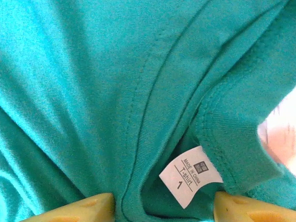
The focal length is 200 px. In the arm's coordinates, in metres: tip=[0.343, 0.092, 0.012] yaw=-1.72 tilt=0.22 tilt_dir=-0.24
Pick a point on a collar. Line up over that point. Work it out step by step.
Collar: pixel (228, 151)
Where the gripper would land: (165, 202)
Gap right in the picture ≈ 0.025 m
Gap up in the picture ≈ 0.028 m
Picture right, in the arm's axes = (cos(yaw), sin(yaw)) = (cos(-1.72), sin(-1.72)) = (-0.149, -0.989)
Picture up, in the arm's axes = (-sin(yaw), cos(yaw)) = (0.989, -0.149)
Move = gap right · picture right + gap up · picture up = 0.025 · (-0.149, -0.989) + 0.028 · (0.989, -0.149) = (0.024, -0.029) m
Target = tip + move = (0.343, 0.092) + (0.024, -0.029) = (0.367, 0.063) m
Length of the move = √(0.024² + (-0.029)²) = 0.038 m
Lined up before the move (within 0.02 m)? 0.038 ≥ 0.02, so no
